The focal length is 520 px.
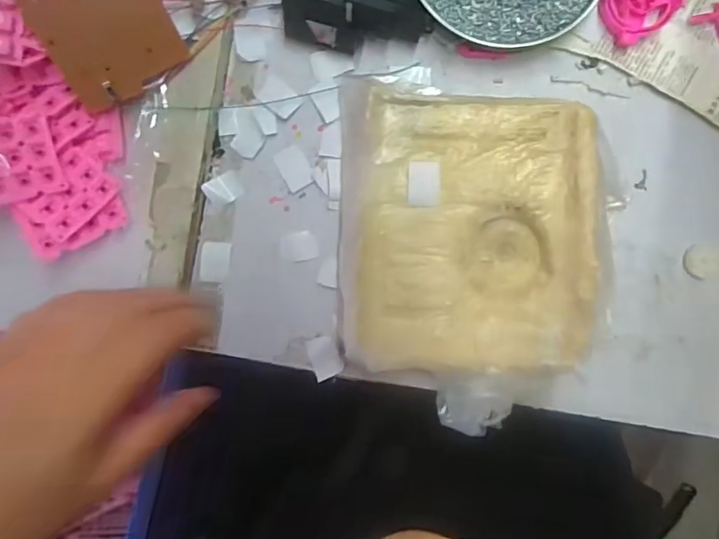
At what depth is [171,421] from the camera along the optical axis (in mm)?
276

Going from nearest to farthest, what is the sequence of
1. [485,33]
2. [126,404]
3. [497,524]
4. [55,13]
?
[126,404]
[55,13]
[485,33]
[497,524]

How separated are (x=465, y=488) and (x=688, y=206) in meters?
0.266

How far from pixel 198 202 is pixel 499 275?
214 mm

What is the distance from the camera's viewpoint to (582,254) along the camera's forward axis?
1.046ft

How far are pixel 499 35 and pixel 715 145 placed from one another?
6.67 inches

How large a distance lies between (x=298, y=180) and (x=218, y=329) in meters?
0.120

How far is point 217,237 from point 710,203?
1.144 feet

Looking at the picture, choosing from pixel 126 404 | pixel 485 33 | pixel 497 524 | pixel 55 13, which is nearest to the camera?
pixel 126 404

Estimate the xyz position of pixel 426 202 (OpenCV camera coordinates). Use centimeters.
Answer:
(4.5, -4.6, 33.7)

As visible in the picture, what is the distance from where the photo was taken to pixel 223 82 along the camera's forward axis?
0.360 meters

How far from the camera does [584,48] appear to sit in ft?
1.101

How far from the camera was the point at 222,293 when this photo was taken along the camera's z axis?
38.1 centimetres

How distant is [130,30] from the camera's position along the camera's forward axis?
32.7 centimetres

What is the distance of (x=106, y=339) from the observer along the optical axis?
0.256m

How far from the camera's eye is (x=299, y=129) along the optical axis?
363 mm

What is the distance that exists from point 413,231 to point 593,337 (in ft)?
0.435

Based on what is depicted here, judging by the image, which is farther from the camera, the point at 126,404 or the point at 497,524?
the point at 497,524

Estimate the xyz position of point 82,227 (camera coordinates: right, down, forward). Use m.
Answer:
(-0.178, -0.030, 0.352)

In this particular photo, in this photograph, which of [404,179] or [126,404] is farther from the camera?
[404,179]

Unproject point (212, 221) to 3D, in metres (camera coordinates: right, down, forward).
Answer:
(-0.103, -0.037, 0.376)

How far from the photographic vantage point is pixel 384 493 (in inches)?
16.12
